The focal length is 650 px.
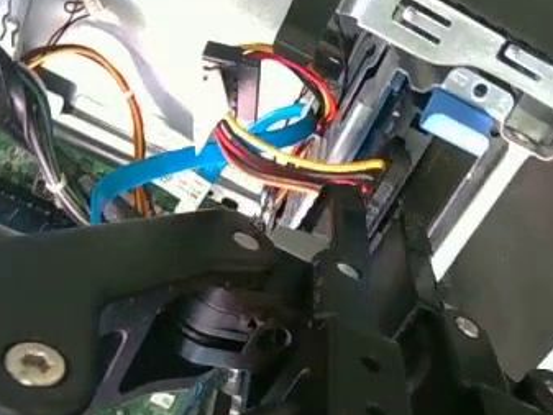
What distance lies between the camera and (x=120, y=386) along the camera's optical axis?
0.098 metres

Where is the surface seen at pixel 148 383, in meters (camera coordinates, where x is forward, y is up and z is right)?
(0.102, -0.028, -0.020)

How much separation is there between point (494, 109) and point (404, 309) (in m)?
0.058

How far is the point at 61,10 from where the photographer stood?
0.313 metres

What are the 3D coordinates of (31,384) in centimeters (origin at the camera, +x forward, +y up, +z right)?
(6.7, -1.8, -2.5)

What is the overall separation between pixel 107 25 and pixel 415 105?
19.8 centimetres

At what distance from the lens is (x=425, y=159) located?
168 millimetres

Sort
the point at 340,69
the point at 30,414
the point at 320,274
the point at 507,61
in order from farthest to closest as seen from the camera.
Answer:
the point at 340,69 > the point at 507,61 > the point at 320,274 > the point at 30,414

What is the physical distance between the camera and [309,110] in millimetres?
230

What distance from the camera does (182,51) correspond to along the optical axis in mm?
317

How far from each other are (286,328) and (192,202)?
18.0cm

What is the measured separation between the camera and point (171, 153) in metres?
0.211

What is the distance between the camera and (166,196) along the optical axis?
29.1 cm

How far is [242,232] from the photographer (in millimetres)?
115

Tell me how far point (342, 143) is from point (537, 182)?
5.62 inches

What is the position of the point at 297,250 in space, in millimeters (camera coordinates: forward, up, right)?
(124, -8, 4)

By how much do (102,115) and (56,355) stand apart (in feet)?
0.897

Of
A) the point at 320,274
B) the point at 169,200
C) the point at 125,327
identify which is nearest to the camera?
the point at 125,327

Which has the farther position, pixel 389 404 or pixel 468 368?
pixel 468 368

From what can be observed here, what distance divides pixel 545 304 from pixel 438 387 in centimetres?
13.4

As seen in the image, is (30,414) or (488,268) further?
(488,268)

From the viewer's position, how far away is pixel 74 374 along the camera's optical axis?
70mm
